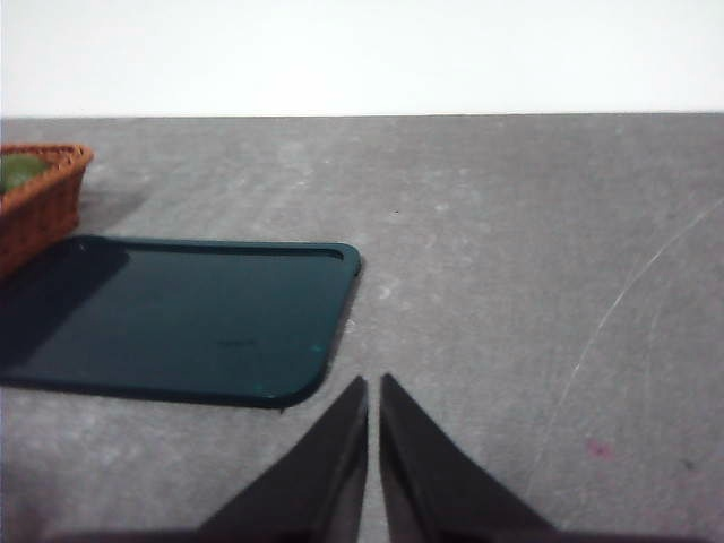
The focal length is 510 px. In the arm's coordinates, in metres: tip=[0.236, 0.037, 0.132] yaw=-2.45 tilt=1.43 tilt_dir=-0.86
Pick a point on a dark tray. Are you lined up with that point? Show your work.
Dark tray: at (182, 317)
Where the gripper would land, going straight down: below the picture
Gap right in the picture ≈ -0.141 m
Gap up in the picture ≈ 0.192 m
Picture right, in the arm's axes = (cos(yaw), sin(yaw)) = (cos(-2.45), sin(-2.45)) = (-0.770, -0.638)
Picture up, in the arm's axes = (-sin(yaw), cos(yaw)) = (0.638, -0.770)
Move = gap right · picture right + gap up · picture up = -0.141 · (-0.770, -0.638) + 0.192 · (0.638, -0.770) = (0.231, -0.058) m
New position = tip + move = (0.236, 0.037) + (0.231, -0.058) = (0.467, -0.021) m
Distance to move = √(0.231² + (-0.058)²) = 0.238 m
Lined up (within 0.02 m)? 0.238 ≥ 0.02, so no
